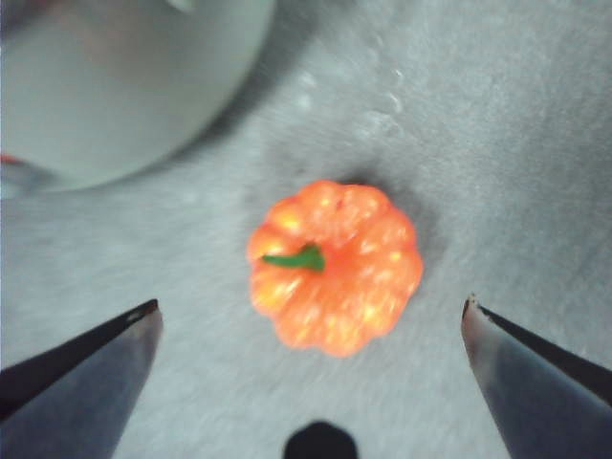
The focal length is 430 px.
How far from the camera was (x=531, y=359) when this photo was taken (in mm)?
99

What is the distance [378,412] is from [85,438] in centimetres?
16.8

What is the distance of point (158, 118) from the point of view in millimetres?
201

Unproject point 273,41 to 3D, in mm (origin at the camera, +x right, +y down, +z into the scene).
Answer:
(-24, -114, 263)

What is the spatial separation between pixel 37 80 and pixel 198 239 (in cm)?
12.3

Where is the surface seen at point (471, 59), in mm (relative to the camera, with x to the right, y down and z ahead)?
(89, -95, 245)

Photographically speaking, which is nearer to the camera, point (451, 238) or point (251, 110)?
point (451, 238)

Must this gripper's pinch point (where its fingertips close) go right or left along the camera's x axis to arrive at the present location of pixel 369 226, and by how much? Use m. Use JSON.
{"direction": "right", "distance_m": 0.025}

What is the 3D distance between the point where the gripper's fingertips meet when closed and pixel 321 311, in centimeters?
5.5

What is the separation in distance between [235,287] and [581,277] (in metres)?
0.185

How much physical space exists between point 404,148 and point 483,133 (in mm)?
43

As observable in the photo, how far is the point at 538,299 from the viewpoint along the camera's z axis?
22.5 centimetres

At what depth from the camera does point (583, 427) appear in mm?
83

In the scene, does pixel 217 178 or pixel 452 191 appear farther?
pixel 217 178

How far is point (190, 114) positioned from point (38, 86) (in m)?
0.074

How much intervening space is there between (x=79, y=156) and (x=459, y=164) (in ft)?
0.627

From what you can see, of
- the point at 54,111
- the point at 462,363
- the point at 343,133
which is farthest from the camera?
the point at 343,133

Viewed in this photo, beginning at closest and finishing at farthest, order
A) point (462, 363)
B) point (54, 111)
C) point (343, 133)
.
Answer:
point (54, 111)
point (462, 363)
point (343, 133)

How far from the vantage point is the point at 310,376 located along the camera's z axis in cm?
23.6

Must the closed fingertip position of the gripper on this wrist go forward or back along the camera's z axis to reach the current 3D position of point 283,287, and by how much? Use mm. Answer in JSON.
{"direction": "forward", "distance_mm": 59}

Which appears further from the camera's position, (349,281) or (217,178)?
(217,178)

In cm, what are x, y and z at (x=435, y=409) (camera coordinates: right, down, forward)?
(6.3, 9.5, 22.5)

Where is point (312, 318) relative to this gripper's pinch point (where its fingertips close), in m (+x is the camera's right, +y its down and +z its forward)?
(-0.001, 0.014, 0.055)

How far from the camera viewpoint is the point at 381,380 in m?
0.231

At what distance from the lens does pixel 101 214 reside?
0.867 ft

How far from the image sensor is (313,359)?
0.237 m

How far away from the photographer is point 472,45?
24.6 centimetres
